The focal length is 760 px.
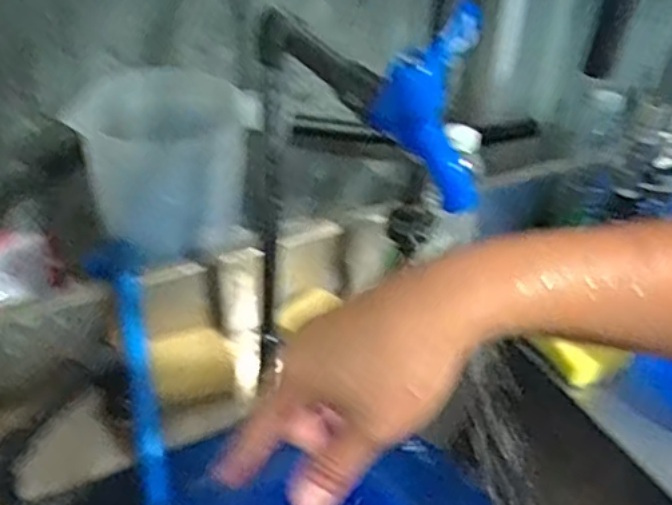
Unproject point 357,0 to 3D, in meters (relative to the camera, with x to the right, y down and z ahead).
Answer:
(0.023, -0.274, 0.825)

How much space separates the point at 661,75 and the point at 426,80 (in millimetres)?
757

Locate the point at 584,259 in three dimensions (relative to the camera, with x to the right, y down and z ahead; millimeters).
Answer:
(105, 3, 321)

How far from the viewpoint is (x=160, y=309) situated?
81.6cm

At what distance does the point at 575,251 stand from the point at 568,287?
1.8 cm

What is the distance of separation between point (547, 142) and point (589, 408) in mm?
371

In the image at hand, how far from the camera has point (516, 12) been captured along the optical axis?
89.2 cm

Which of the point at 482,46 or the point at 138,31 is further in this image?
the point at 482,46

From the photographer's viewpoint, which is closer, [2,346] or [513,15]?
[2,346]

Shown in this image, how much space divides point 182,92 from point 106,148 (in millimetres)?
113

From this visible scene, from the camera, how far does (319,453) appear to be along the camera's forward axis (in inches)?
13.06

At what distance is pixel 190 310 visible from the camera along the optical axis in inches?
32.03

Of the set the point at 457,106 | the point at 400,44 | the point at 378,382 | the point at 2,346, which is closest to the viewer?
the point at 378,382

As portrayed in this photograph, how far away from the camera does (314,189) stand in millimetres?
940

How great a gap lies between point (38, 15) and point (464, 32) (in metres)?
0.448

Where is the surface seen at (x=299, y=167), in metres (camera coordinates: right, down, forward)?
(-0.044, -0.104, 0.926)

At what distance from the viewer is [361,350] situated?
311 millimetres

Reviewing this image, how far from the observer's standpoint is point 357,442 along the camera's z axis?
325 millimetres

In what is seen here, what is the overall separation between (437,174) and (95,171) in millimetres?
395

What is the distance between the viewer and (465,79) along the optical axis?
0.939 meters

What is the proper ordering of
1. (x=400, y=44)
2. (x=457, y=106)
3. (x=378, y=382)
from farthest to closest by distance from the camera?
(x=457, y=106)
(x=400, y=44)
(x=378, y=382)

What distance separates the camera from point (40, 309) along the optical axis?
678 mm
